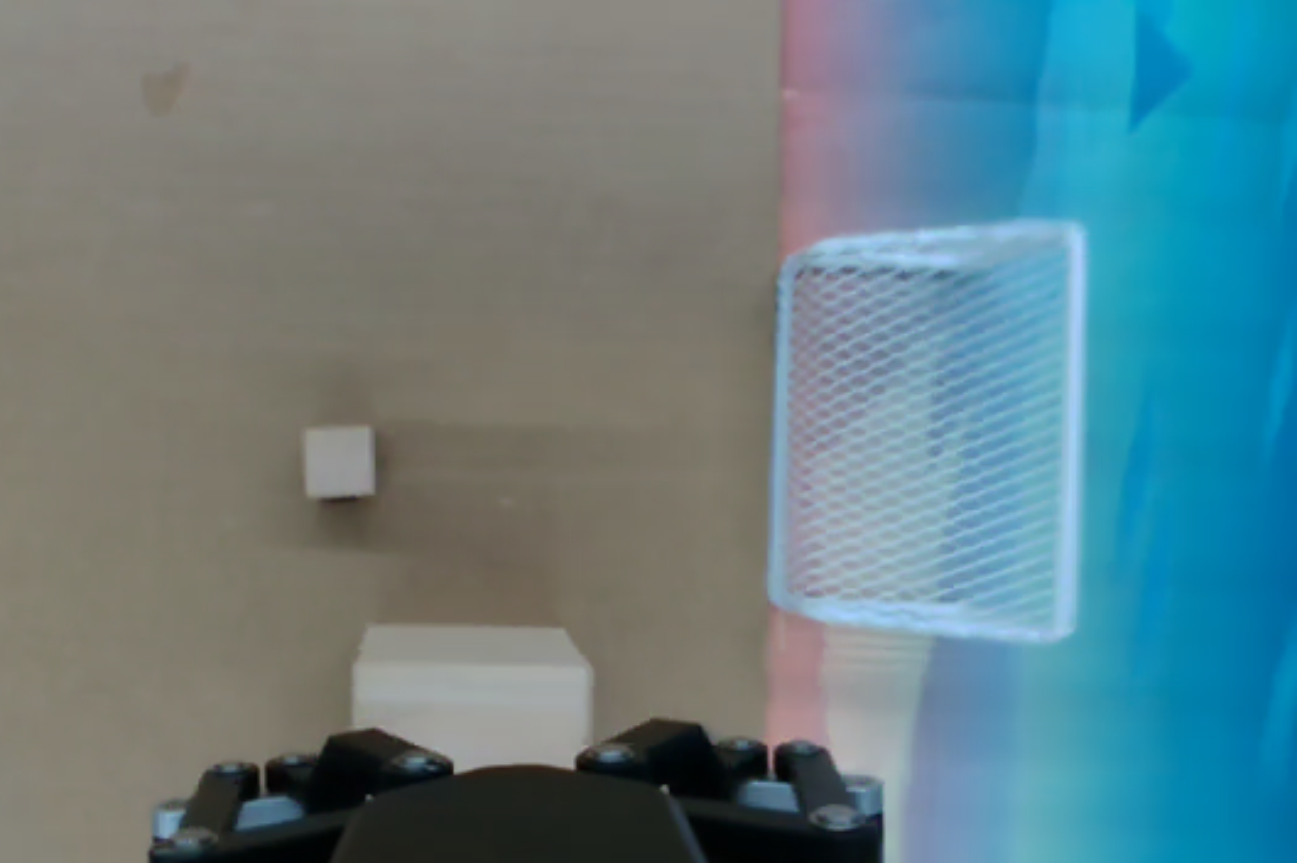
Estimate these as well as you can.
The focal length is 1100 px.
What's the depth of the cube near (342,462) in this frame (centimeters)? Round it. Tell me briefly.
The cube near (342,462) is at a depth of 32 cm.
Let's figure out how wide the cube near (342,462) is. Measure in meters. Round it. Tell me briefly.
The cube near (342,462) is roughly 0.02 m across.
